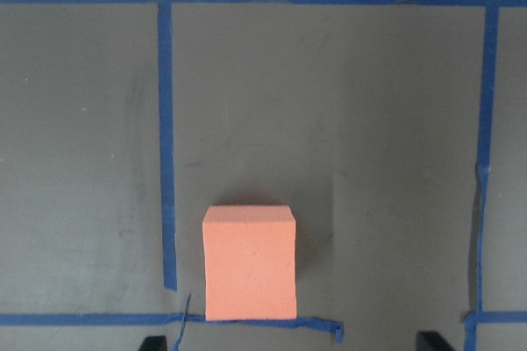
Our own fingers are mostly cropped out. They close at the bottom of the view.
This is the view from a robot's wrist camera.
How far does the orange block located at (250, 239) sit from the gripper fingertips in millimeters? Tell me briefly.
95 mm away.

